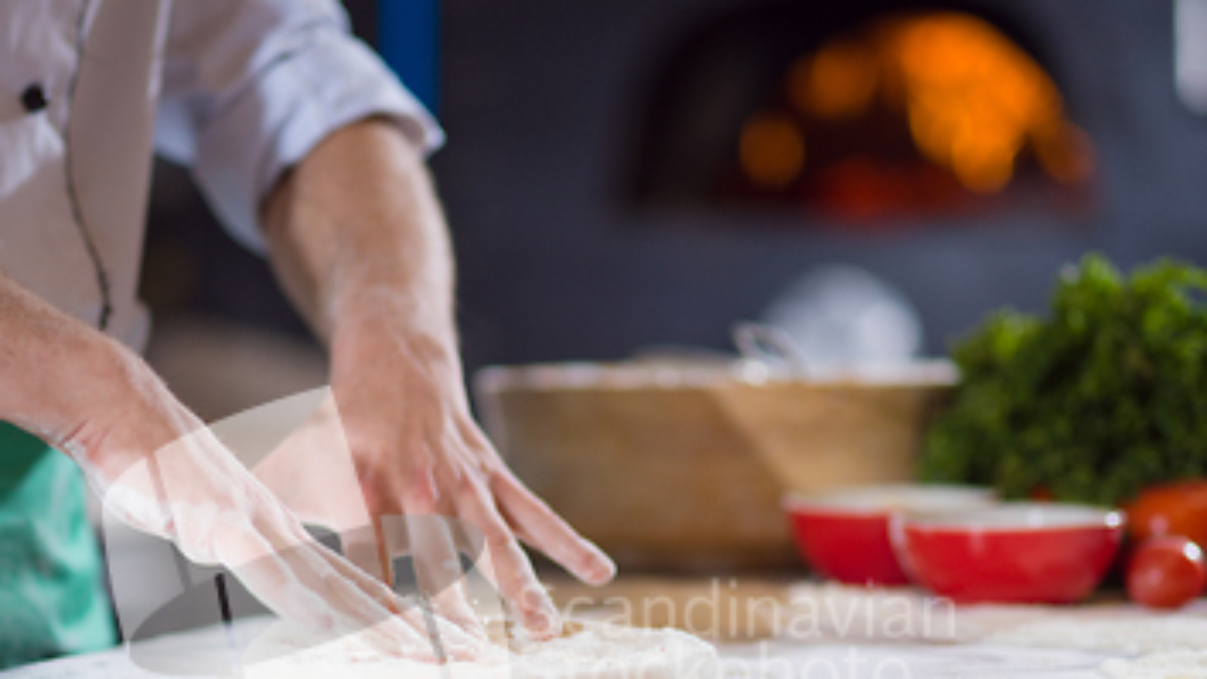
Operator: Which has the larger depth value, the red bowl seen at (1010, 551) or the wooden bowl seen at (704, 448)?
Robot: wooden bowl
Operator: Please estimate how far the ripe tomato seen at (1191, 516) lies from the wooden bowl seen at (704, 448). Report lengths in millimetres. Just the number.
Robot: 342
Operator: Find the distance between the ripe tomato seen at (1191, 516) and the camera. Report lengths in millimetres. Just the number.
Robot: 1210
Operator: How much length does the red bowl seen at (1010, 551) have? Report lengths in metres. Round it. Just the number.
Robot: 0.14
